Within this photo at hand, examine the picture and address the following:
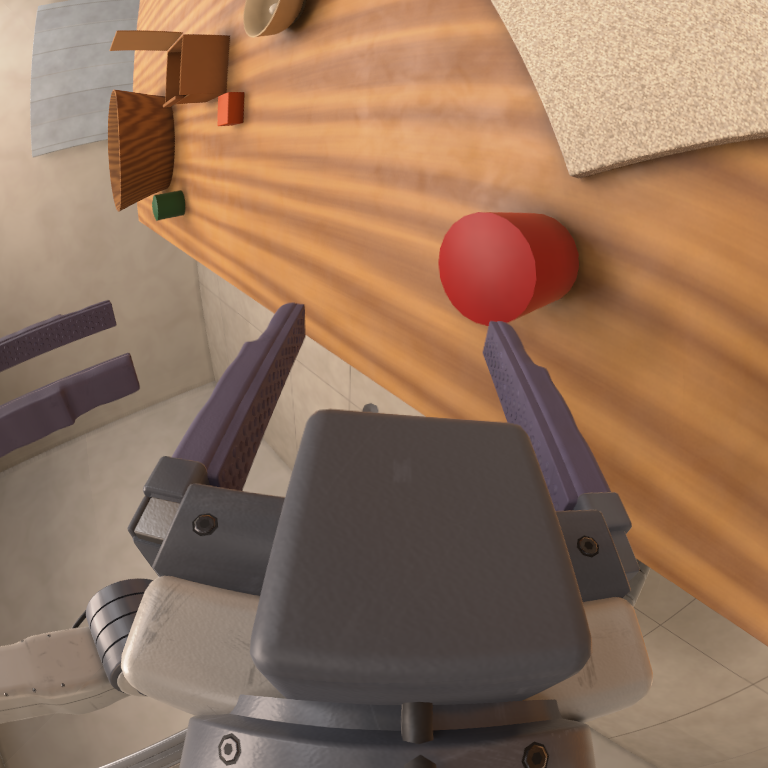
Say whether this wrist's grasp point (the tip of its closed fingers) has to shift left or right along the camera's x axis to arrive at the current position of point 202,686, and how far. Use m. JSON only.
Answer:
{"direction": "left", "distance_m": 0.029}

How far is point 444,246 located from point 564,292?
9.2cm

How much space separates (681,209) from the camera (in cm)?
17.0

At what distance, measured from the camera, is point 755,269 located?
0.477 feet

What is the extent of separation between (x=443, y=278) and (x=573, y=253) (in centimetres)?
9.3

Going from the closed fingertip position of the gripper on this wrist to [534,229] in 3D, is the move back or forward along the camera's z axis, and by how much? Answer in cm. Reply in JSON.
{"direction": "forward", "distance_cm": 3.3}

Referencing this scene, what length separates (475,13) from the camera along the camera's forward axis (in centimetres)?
19.8

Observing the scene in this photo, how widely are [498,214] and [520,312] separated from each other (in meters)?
0.058

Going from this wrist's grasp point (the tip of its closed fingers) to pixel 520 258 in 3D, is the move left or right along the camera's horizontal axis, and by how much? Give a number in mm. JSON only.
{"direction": "right", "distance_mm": 69}

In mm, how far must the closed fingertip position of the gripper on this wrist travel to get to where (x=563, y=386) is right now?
185

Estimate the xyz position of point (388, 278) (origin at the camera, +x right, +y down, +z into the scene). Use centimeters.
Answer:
(0.5, -11.1, 39.2)

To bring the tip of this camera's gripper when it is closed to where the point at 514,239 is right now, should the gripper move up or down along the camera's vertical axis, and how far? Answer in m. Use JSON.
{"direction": "up", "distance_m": 0.055}

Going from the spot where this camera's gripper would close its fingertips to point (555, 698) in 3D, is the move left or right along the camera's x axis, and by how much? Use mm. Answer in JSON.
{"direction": "right", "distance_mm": 18}

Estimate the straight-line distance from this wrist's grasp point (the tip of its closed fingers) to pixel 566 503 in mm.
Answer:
108

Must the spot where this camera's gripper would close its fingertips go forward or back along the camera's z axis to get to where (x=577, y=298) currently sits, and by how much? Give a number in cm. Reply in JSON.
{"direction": "forward", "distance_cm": 8.5}

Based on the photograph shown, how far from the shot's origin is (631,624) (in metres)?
0.044

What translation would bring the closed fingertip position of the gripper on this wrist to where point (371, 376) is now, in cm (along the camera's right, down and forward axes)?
(-2.1, 1.5, 30.8)

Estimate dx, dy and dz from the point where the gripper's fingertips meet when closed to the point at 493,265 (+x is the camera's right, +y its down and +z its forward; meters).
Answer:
(0.057, -0.043, 0.037)

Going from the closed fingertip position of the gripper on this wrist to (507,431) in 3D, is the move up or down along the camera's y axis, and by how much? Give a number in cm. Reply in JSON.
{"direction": "down", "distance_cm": 3.1}

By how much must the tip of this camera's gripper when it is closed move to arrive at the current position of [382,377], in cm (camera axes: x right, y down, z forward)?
(-0.7, 1.7, 29.2)
